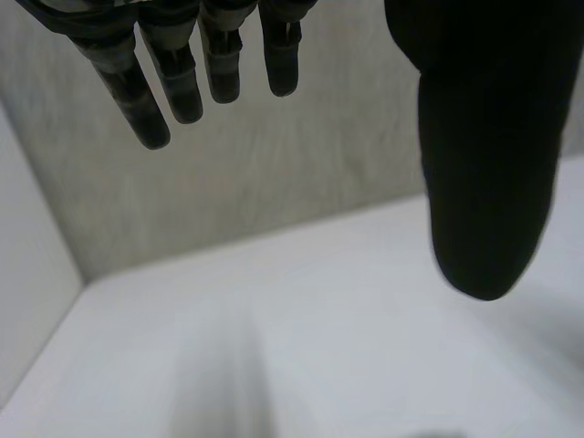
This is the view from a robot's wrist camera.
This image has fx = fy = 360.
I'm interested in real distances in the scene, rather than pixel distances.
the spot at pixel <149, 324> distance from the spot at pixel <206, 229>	28.7 cm
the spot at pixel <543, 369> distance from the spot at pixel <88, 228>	75.5 cm
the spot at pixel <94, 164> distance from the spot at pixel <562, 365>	75.0 cm
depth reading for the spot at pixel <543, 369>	32.0 cm
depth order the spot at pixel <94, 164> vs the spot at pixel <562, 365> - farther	the spot at pixel <94, 164>
